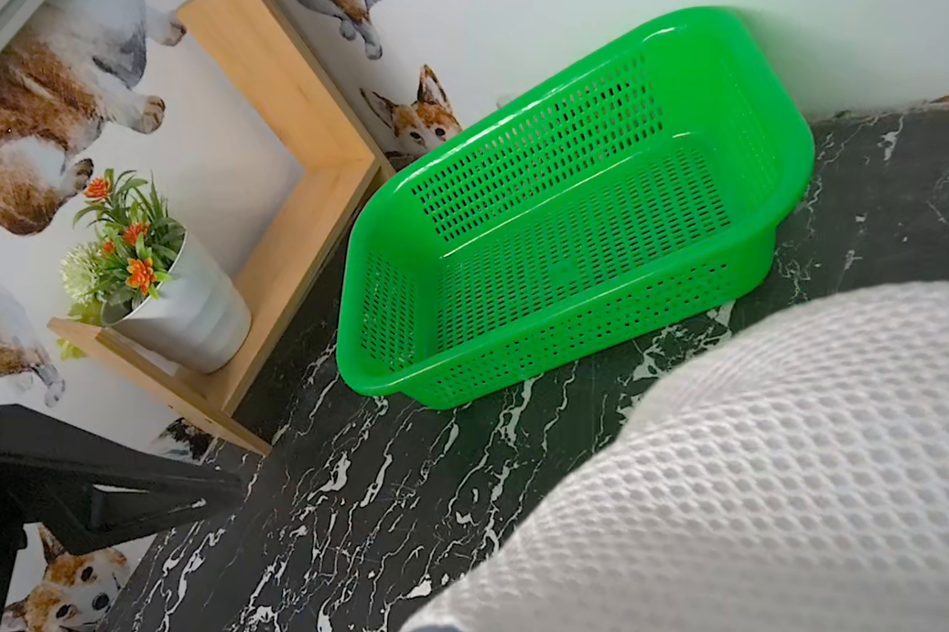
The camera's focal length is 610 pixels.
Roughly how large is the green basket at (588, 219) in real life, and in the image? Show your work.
Real span ≈ 38.0 cm
Edges: (340, 366), (791, 102)
Apparent span = sqrt((791 - 340)^2 + (366 - 102)^2) = 523 px
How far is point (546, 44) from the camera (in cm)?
62.6
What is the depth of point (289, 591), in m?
0.573
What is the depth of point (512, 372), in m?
0.520
